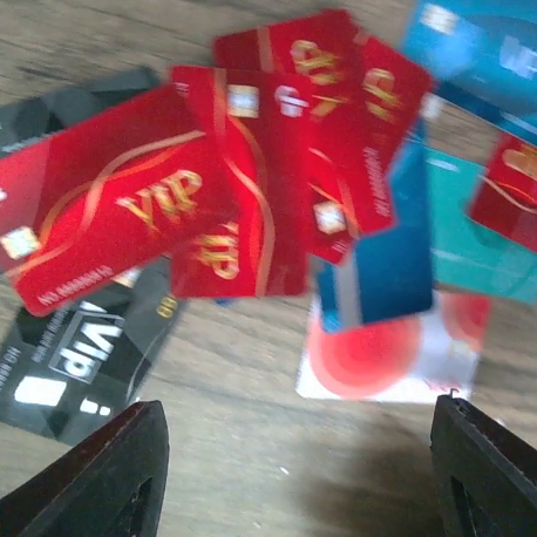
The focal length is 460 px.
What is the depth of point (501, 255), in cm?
21.1
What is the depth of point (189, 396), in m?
0.191
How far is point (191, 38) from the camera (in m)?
0.164
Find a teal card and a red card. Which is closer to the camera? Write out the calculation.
Teal card: at (476, 260), depth ≈ 20.9 cm
Red card: at (88, 203), depth ≈ 16.4 cm
Depths: 16.4 < 20.9
Closer: red card
